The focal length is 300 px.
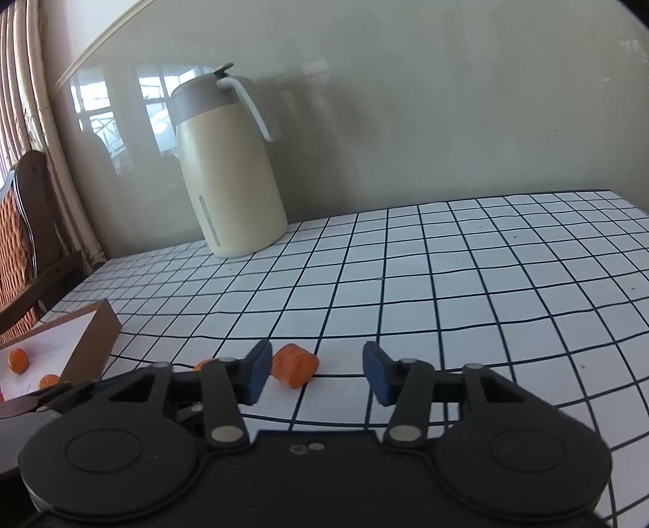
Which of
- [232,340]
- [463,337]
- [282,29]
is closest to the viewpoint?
[463,337]

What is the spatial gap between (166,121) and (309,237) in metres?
0.387

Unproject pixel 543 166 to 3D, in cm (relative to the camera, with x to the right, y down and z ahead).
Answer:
(37.2, -18.3, 37.5)

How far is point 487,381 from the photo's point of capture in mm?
77

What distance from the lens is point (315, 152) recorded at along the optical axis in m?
0.467

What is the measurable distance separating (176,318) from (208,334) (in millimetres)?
72

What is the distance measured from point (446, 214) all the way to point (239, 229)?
0.950ft

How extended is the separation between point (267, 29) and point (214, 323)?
458 millimetres

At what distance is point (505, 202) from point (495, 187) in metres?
0.060

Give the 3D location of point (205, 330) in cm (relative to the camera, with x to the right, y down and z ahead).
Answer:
(-11.7, 5.5, 29.4)

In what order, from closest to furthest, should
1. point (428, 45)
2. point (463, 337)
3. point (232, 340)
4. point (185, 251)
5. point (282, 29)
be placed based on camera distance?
1. point (463, 337)
2. point (232, 340)
3. point (428, 45)
4. point (282, 29)
5. point (185, 251)

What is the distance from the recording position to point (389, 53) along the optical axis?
1.170 feet

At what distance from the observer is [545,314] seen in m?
0.186

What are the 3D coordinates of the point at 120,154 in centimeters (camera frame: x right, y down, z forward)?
(-45.7, -28.2, 55.0)

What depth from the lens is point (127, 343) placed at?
307mm

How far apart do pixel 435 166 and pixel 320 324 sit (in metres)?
0.331

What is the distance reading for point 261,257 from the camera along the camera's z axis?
416 mm

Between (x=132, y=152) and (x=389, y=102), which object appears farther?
(x=132, y=152)

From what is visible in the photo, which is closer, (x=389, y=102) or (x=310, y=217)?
(x=389, y=102)

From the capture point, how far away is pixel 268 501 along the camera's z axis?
0.040 meters

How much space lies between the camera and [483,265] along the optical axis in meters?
0.265

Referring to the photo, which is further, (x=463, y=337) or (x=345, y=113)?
(x=345, y=113)

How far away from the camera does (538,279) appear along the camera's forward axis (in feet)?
0.729
